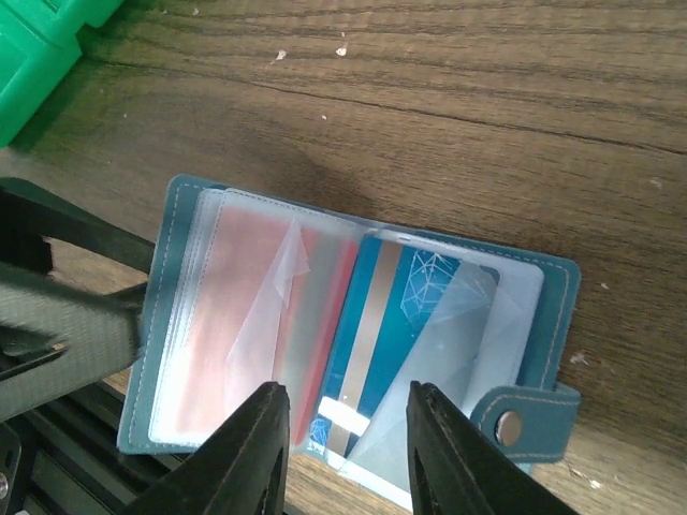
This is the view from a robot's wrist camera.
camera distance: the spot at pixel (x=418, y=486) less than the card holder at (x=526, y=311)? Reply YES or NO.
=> YES.
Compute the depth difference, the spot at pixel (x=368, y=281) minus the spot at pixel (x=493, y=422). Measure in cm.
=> Roughly 4.8 centimeters.
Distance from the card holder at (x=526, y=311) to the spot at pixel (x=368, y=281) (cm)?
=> Estimated: 5.7 centimeters.
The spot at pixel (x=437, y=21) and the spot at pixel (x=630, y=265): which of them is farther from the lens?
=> The farther one is the spot at pixel (x=437, y=21).
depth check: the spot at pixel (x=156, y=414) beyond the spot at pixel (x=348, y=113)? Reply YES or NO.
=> NO.
